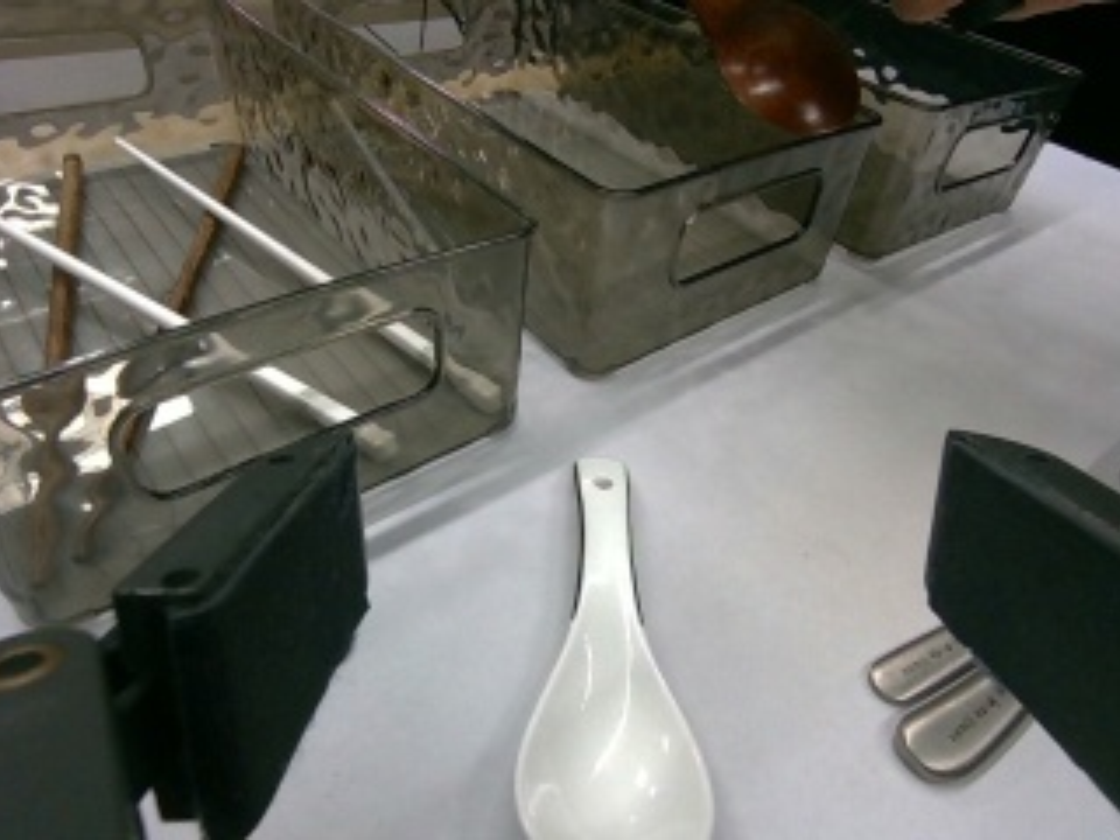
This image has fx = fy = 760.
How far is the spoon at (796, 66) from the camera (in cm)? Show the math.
Physical size ≈ 5.2 cm
Opposite edges: (719, 66), (852, 66)
Size in pixels = 852 - 719 = 133 px
Distance from the camera = focal length · physical size / size in pixels = 760 · 5.2 / 133 = 29.7 cm
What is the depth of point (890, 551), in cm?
24.0
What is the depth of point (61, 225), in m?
0.312
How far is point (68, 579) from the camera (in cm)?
18.1
